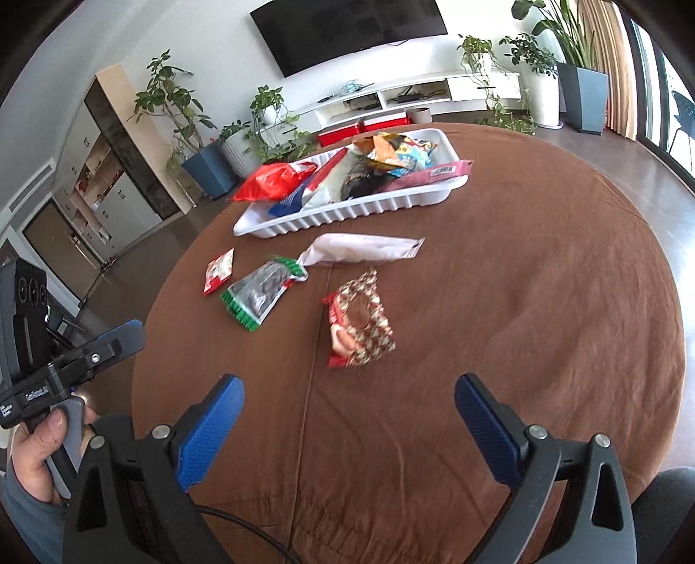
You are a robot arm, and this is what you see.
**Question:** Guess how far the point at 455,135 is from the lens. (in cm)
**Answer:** 36 cm

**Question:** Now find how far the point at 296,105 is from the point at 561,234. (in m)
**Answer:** 2.47 m

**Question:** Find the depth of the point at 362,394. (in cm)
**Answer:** 15 cm

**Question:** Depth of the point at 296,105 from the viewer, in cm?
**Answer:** 186 cm

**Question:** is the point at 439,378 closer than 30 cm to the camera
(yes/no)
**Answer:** yes

